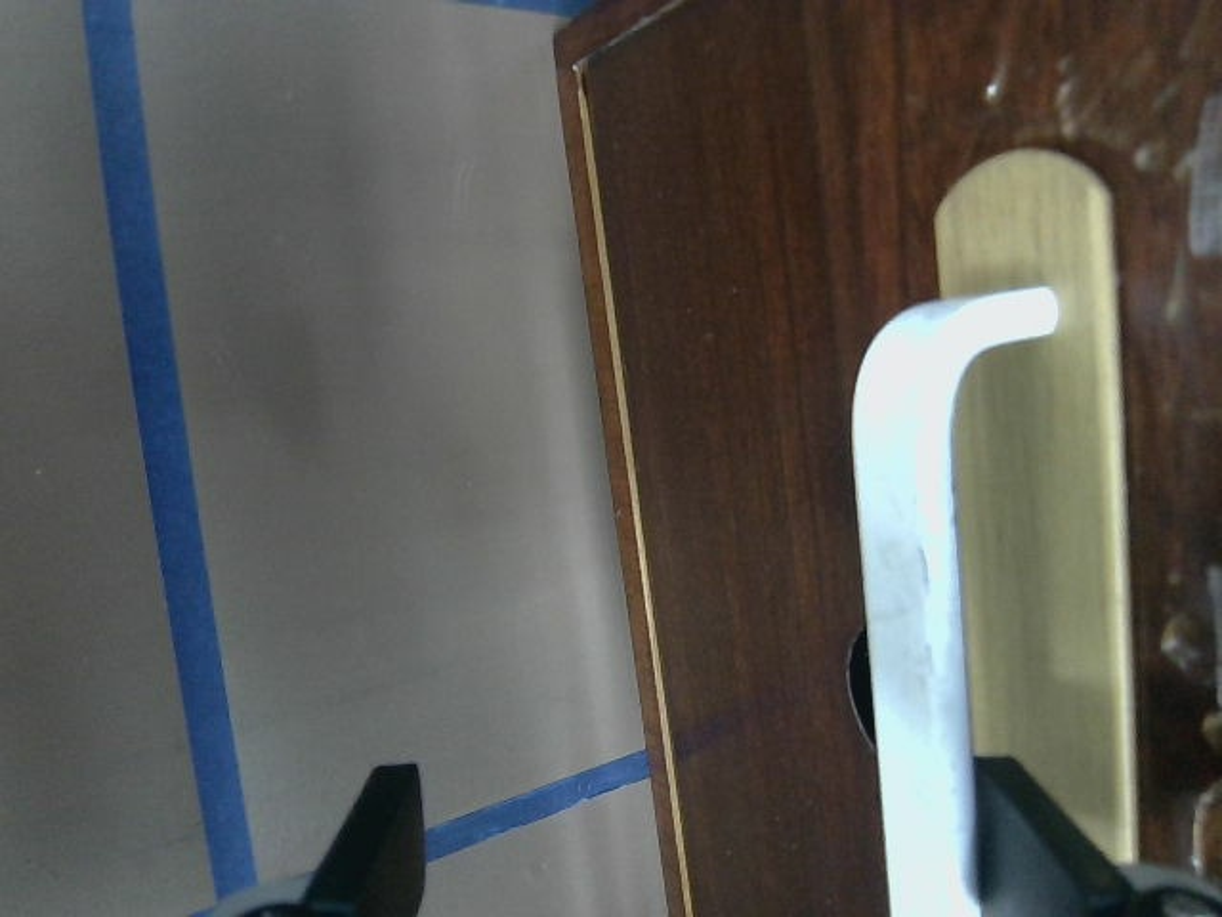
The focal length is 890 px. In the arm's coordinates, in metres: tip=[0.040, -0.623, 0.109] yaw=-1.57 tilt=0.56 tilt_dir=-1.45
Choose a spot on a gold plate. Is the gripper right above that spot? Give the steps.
Gold plate: at (1039, 476)
Going straight down, the gripper lands at: (451, 647)
Offset right in the image ≈ 0.040 m
Offset up in the image ≈ 0.054 m
Image right, in the arm's axes = (cos(yaw), sin(yaw)) = (cos(-1.57), sin(-1.57)) = (0.001, -1.000)
Image up, in the arm's axes = (-sin(yaw), cos(yaw)) = (1.000, 0.001)
Move = offset right * image right + offset up * image up = 0.040 * (0.001, -1.000) + 0.054 * (1.000, 0.001) = (0.054, -0.040) m
Target = tip + move = (0.040, -0.623) + (0.054, -0.040) = (0.094, -0.663) m
Distance to move = sqrt(0.054^2 + (-0.040)^2) = 0.067 m
Lined up (within 0.02 m)? 0.067 >= 0.02, so no
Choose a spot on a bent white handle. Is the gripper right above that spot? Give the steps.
Bent white handle: at (913, 574)
Going straight down, the gripper lands at: (451, 647)
Offset right in the image ≈ 0.011 m
Offset up in the image ≈ 0.041 m
Image right, in the arm's axes = (cos(yaw), sin(yaw)) = (cos(-1.57), sin(-1.57)) = (0.001, -1.000)
Image up, in the arm's axes = (-sin(yaw), cos(yaw)) = (1.000, 0.001)
Move = offset right * image right + offset up * image up = 0.011 * (0.001, -1.000) + 0.041 * (1.000, 0.001) = (0.041, -0.011) m
Target = tip + move = (0.040, -0.623) + (0.041, -0.011) = (0.081, -0.634) m
Distance to move = sqrt(0.041^2 + (-0.011)^2) = 0.042 m
Lined up (within 0.02 m)? 0.042 >= 0.02, so no
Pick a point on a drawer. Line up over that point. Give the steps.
Drawer: at (762, 383)
Going straight down, the gripper lands at: (451, 647)
Offset right in the image ≈ 0.047 m
Offset up in the image ≈ 0.072 m
Image right, in the arm's axes = (cos(yaw), sin(yaw)) = (cos(-1.57), sin(-1.57)) = (0.001, -1.000)
Image up, in the arm's axes = (-sin(yaw), cos(yaw)) = (1.000, 0.001)
Move = offset right * image right + offset up * image up = 0.047 * (0.001, -1.000) + 0.072 * (1.000, 0.001) = (0.072, -0.047) m
Target = tip + move = (0.040, -0.623) + (0.072, -0.047) = (0.112, -0.670) m
Distance to move = sqrt(0.072^2 + (-0.047)^2) = 0.086 m
Lined up to begin with (within 0.02 m)? 0.086 >= 0.02, so no
